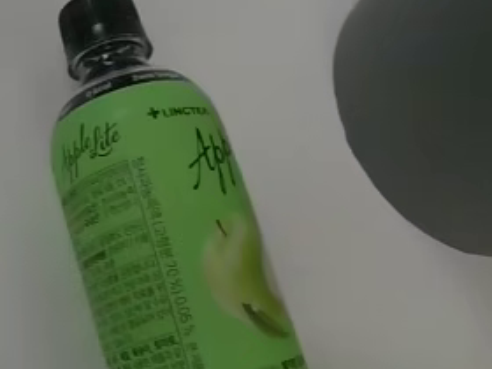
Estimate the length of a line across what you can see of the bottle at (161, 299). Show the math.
True size ≈ 5.7 cm
Edges: (96, 320), (265, 267)
Apparent size = √((265 - 96)² + (320 - 267)²) = 177 px
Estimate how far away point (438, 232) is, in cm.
31.9
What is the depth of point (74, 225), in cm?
22.9
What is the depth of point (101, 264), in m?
0.219
